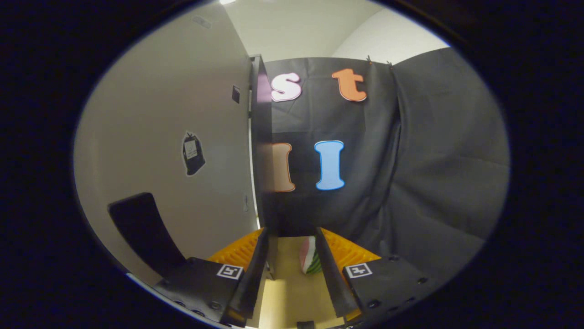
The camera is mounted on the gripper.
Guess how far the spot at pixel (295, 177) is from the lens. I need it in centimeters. About 84.7 cm
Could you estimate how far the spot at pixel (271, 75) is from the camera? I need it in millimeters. About 740 mm
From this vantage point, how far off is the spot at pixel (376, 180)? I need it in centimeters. About 82.6 cm
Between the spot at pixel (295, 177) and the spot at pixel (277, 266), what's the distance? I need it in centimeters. About 55.2 cm
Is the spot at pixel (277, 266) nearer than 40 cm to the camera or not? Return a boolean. False
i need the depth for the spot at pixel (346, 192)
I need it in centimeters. About 84.0 cm
